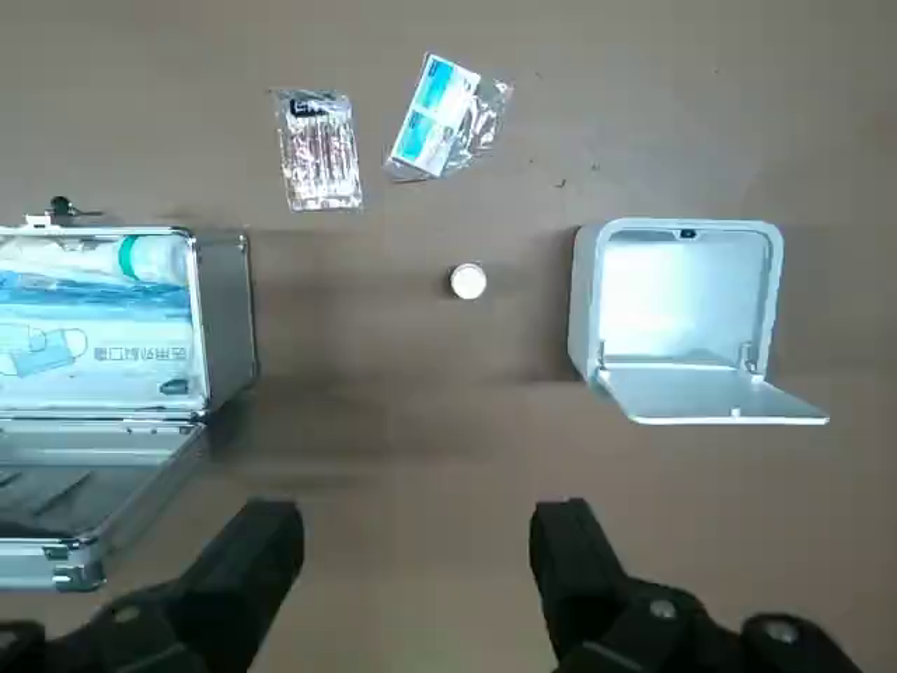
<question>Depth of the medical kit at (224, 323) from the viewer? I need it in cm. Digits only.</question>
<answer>49.0</answer>
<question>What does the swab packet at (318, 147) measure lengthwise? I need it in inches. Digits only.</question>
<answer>4.5</answer>
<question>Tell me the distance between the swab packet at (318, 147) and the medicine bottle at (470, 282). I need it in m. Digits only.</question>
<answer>0.202</answer>
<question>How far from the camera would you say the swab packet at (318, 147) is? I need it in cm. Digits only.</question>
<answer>52.6</answer>
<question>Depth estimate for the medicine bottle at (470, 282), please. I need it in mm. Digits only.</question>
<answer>494</answer>
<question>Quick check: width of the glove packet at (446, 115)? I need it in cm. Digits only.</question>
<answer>8.5</answer>
